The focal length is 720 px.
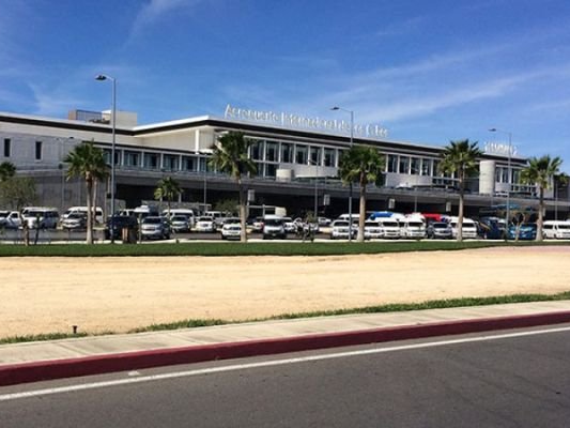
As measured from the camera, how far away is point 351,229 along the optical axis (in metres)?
61.8

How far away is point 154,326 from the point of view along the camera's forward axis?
432 inches

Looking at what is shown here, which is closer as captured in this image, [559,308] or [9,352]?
[9,352]

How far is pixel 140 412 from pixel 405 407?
2.67 meters

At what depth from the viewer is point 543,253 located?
137 ft

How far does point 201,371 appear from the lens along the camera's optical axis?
8569 mm

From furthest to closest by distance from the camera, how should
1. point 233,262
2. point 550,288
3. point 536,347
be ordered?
point 233,262, point 550,288, point 536,347

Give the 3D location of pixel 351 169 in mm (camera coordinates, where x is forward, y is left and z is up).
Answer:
(61330, -5589, 3750)

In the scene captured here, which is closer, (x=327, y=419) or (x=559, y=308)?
(x=327, y=419)

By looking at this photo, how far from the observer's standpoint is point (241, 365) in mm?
9024

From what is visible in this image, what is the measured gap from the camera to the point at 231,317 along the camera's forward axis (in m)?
12.8

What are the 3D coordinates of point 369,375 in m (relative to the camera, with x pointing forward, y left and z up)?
(8.77, -1.02, -1.94)

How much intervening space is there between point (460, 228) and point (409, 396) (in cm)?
5777

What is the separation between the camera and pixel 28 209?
5868 centimetres

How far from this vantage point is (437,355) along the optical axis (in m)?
10.1

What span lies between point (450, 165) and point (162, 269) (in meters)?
46.7

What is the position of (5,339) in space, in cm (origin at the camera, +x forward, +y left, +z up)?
(950, 372, -168)

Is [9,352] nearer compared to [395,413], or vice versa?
[395,413]

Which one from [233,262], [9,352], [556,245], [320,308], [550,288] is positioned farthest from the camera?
[556,245]

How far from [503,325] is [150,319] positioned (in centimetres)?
624

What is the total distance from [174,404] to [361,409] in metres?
1.86

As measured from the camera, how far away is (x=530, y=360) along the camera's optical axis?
33.2 ft

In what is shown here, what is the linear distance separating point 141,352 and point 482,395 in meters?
3.98
